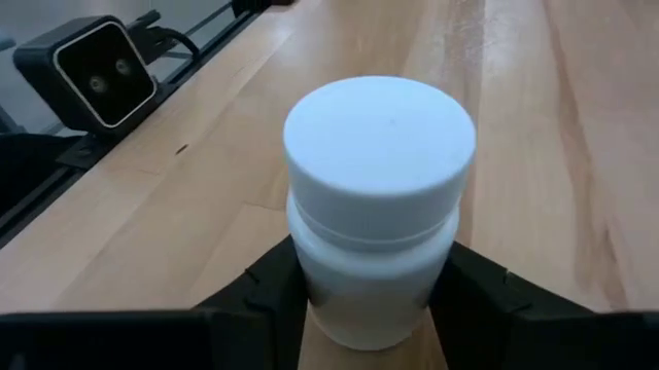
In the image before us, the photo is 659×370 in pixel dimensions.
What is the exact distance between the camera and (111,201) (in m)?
0.15

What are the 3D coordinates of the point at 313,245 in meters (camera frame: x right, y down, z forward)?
(-0.003, 0.012, 0.066)

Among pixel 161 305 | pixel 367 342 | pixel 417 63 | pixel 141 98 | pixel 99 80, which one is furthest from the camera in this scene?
pixel 417 63

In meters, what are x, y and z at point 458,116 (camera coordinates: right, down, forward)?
(0.024, -0.013, 0.061)

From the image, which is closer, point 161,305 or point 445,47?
point 161,305

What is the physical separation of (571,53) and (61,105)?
28.7cm

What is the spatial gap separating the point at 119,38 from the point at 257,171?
0.337 ft

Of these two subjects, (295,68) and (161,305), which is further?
(295,68)

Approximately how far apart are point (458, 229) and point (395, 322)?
0.186 ft

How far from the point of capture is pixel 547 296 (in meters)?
0.06

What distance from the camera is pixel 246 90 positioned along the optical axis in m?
0.20

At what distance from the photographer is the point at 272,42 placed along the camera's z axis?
9.70 inches

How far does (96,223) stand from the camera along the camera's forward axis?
0.14 metres

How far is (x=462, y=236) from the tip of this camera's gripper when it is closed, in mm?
42

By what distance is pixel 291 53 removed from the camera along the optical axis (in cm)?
23.3

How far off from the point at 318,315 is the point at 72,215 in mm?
127

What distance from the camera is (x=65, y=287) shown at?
124mm

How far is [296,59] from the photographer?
226 mm

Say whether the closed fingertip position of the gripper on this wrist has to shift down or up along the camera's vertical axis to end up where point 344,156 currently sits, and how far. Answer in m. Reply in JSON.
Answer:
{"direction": "up", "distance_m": 0.024}

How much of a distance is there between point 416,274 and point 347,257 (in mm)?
15

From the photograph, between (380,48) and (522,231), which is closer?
(522,231)

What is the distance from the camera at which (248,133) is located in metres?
0.18

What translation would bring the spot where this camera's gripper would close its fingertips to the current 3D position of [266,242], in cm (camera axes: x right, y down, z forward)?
(-3.6, 0.3, 2.1)

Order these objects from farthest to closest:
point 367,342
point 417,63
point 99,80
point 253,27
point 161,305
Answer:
point 253,27 → point 417,63 → point 99,80 → point 161,305 → point 367,342

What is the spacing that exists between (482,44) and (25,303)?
272mm

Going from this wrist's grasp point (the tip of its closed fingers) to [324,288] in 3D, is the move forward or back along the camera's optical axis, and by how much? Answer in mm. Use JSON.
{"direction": "back", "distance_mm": 34}

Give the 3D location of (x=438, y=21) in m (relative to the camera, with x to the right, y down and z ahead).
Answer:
(0.081, -0.125, 0.248)
